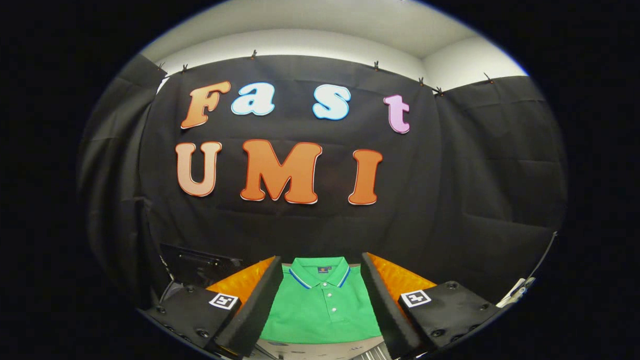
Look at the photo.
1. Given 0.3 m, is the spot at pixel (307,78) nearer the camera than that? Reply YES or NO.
NO
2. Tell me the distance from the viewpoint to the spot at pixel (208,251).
0.724 m
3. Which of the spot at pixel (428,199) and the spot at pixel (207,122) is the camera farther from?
The spot at pixel (428,199)
